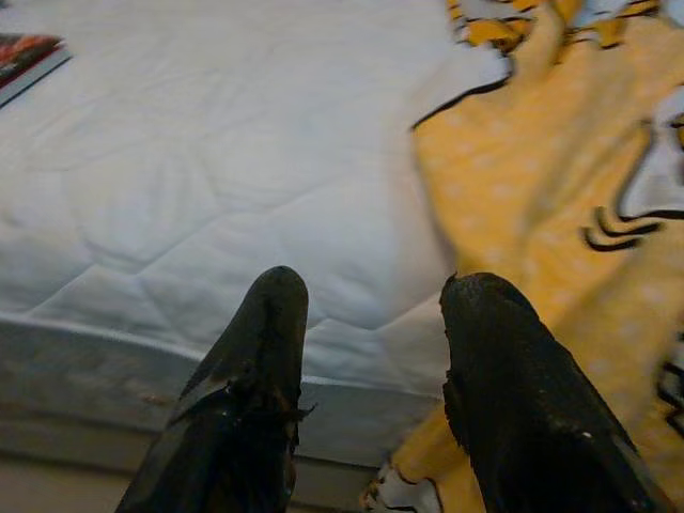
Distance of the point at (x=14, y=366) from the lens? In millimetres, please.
442 mm or so.
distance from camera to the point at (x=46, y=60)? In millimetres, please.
Estimated at 477 mm.
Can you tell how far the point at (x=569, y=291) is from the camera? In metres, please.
It's roughly 0.255 m from the lens.
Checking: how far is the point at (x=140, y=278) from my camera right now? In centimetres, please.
The depth is 33.6 cm.
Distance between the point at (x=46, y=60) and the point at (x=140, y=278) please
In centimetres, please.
That's roughly 32.1 cm.
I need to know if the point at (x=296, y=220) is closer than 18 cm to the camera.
no
